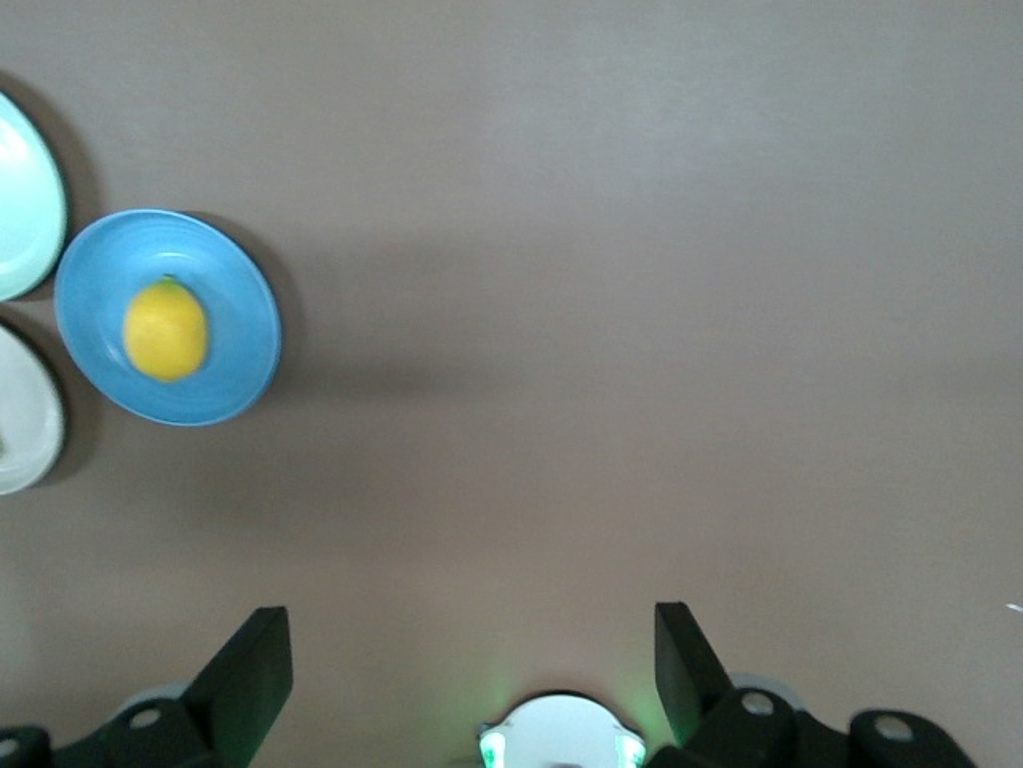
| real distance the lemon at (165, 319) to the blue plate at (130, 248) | 9 cm |
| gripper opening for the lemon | 7 cm |
